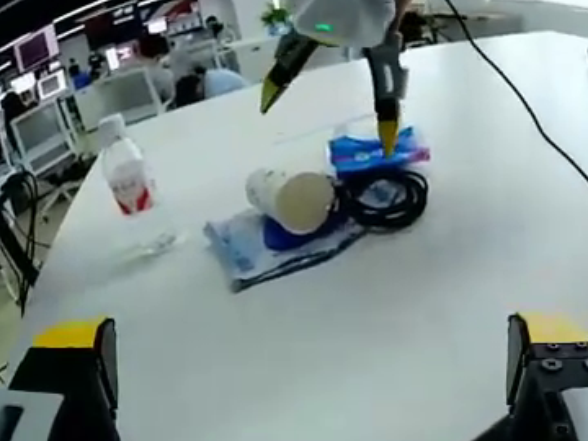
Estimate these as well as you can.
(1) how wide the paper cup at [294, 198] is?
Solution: 59 mm
